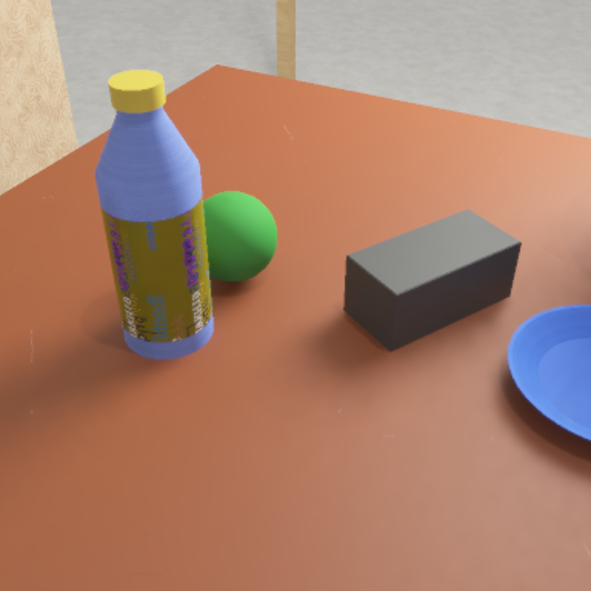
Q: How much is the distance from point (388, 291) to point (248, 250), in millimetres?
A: 108 mm
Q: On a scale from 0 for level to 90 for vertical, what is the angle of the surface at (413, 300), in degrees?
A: 90 degrees
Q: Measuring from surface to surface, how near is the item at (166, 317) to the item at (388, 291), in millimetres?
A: 93 mm
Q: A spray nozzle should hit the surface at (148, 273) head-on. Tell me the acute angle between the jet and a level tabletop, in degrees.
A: 0 degrees
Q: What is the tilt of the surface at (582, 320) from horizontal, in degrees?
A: 34 degrees
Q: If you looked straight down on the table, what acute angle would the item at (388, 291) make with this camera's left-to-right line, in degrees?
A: 33 degrees
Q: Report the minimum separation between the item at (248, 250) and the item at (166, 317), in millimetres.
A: 14 mm
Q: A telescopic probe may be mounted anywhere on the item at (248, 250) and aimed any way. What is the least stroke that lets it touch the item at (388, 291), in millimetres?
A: 60 mm
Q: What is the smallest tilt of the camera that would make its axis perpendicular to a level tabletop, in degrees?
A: 53 degrees
